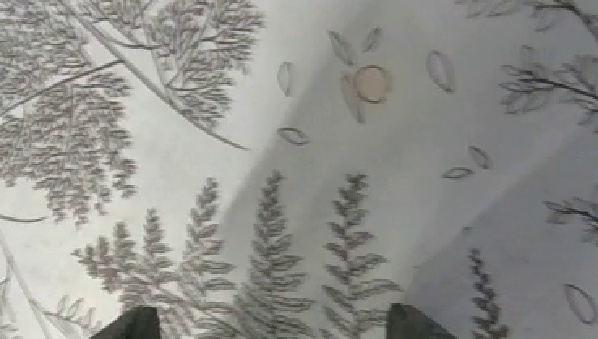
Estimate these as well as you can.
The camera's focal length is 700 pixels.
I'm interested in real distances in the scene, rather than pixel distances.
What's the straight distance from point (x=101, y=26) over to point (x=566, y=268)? approximately 4.7 inches
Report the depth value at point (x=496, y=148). approximately 5.3 inches
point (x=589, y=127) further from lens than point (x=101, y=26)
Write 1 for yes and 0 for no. 0
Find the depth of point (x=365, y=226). approximately 5.9 inches
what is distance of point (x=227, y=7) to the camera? approximately 6.1 inches
